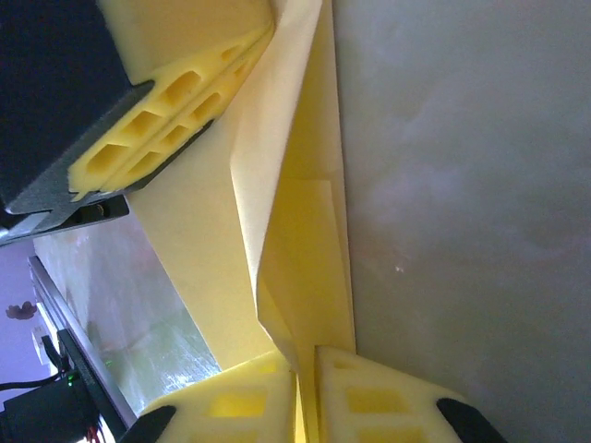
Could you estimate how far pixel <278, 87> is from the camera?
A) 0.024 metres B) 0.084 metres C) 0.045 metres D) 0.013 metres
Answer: B) 0.084 metres
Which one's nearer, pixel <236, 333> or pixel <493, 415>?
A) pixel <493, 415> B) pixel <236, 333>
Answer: A) pixel <493, 415>
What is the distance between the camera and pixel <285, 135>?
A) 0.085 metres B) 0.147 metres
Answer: A) 0.085 metres
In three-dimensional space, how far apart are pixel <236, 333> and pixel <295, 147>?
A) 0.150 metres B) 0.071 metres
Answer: B) 0.071 metres
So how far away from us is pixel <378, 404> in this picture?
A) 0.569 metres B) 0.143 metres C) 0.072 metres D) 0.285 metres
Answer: C) 0.072 metres
